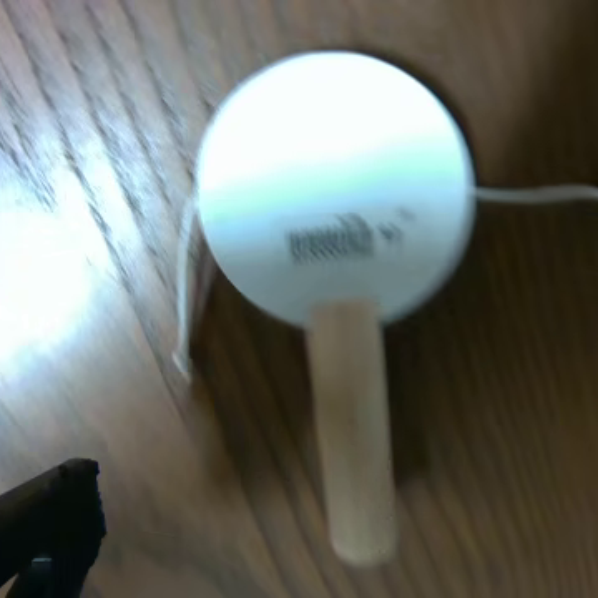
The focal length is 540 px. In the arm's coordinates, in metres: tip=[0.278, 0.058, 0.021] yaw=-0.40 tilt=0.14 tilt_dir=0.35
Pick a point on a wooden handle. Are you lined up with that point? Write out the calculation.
Wooden handle: at (344, 343)
Where the gripper would land: (337, 430)
Offset right in the image ~ 0.002 m
Offset up in the image ~ 0.019 m
Image right, in the arm's axes = (cos(yaw), sin(yaw)) = (cos(-0.40), sin(-0.40)) = (0.921, -0.389)
Image up, in the arm's axes = (-sin(yaw), cos(yaw)) = (0.389, 0.921)
Move = offset right * image right + offset up * image up = 0.002 * (0.921, -0.389) + 0.019 * (0.389, 0.921) = (0.009, 0.017) m
New position = tip + move = (0.278, 0.058) + (0.009, 0.017) = (0.287, 0.075) m
Distance to move = sqrt(0.009**2 + 0.017**2) = 0.019 m
Lined up (within 0.02 m)? 0.019 < 0.02, so yes
